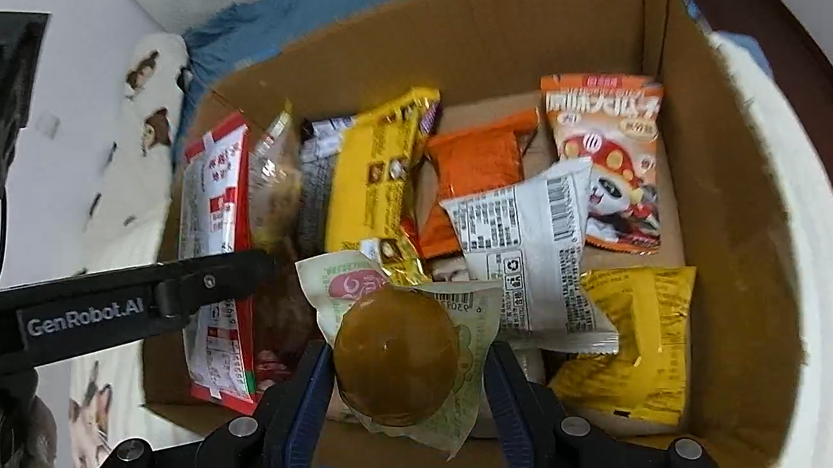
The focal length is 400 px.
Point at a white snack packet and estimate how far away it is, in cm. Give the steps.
Location: (522, 233)
Edge pixels: (516, 184), (541, 348)
Span in pixels = √((541 - 516)² + (348 - 184)²) = 166 px
Physical span ≈ 8.8 cm
Distance from the camera = focal length · physical span / span in pixels = 400 · 8.8 / 166 = 21.2 cm
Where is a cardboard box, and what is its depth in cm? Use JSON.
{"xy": [479, 40], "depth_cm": 24.8}
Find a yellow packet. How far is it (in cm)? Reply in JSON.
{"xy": [636, 384], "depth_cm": 16.9}
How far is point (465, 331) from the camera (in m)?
0.12
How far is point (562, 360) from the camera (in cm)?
19.8
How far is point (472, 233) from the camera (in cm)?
21.6
